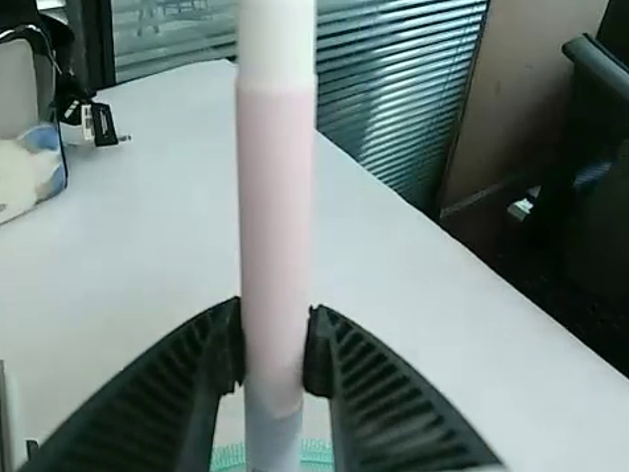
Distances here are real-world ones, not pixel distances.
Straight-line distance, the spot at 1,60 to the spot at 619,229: 648 mm.
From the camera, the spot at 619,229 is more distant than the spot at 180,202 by 98 mm.
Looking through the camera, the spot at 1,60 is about 451 mm away.
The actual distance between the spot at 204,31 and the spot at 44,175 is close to 392 mm.
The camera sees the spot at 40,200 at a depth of 552 mm.
